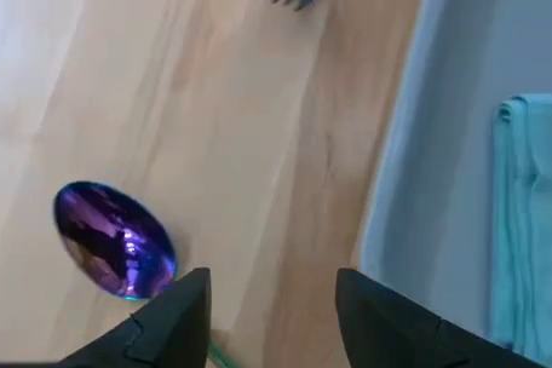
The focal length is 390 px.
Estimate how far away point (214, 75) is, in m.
0.208
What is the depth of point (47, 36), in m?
0.221
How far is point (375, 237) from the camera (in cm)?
16.7
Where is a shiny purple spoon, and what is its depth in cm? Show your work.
Position in the image: (118, 243)
Opposite edges: (83, 269), (143, 208)
Size in pixels = sqrt((143 - 83)^2 + (269 - 208)^2) = 86 px
Actual size ≈ 3.9 cm
Depth = focal length * actual size / size in pixels = 390 * 3.9 / 86 = 17.7 cm
